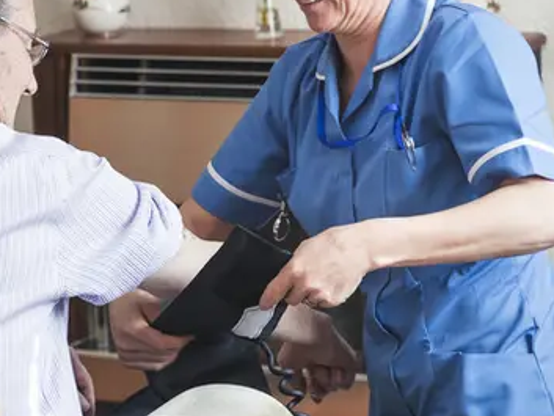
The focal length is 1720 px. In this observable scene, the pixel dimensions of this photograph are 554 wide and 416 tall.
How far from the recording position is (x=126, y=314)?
2265 mm

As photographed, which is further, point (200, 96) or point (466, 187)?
point (200, 96)

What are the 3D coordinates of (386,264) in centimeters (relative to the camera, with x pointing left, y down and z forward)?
(-13, 7, 202)

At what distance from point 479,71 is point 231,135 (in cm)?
45

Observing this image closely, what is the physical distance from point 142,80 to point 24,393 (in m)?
2.04

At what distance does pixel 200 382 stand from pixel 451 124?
1.54ft

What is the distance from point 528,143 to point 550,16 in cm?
172

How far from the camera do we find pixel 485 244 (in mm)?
2043

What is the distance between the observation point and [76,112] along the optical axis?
390cm

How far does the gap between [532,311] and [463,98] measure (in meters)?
0.29

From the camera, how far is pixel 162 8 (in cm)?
411

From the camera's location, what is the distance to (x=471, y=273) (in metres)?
2.18

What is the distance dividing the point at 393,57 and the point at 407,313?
1.08ft

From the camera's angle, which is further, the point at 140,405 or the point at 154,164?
the point at 154,164

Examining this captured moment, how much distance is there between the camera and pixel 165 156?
152 inches

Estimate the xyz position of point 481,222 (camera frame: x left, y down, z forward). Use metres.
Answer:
(-0.24, 0.02, 2.04)

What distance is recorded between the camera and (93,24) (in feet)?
13.0

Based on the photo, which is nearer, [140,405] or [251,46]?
[140,405]

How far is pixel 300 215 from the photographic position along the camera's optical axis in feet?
7.67

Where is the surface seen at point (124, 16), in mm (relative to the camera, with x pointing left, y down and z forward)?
(357, -449, 4023)

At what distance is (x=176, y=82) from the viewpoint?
3840 millimetres
